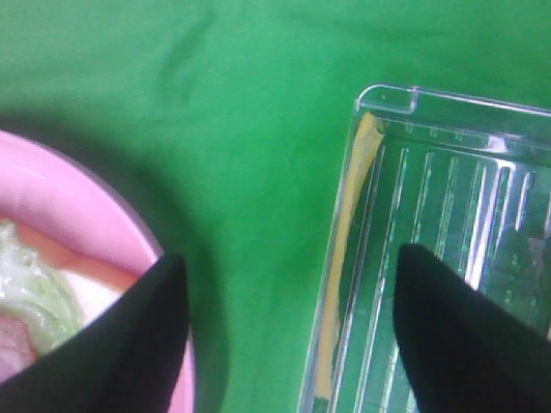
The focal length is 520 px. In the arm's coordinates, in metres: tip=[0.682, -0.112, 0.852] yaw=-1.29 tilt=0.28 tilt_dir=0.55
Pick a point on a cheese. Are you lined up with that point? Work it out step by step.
Cheese: at (343, 234)
Spot straight below the gripper: (295, 198)
Gap right in the picture ≈ 0.021 m
Gap up in the picture ≈ -0.013 m
Picture right, in the arm's axes = (cos(yaw), sin(yaw)) = (cos(-1.29), sin(-1.29)) = (0.277, -0.961)
Picture up, in the arm's axes = (-sin(yaw), cos(yaw)) = (0.961, 0.277)
Move = gap right · picture right + gap up · picture up = 0.021 · (0.277, -0.961) + (-0.013) · (0.961, 0.277) = (-0.007, -0.024) m
Goal = tip + move = (0.682, -0.112) + (-0.007, -0.024) = (0.675, -0.136) m
Length of the move = √((-0.007)² + (-0.024)²) = 0.025 m
Lined up (within 0.02 m)? 0.025 ≥ 0.02, so no
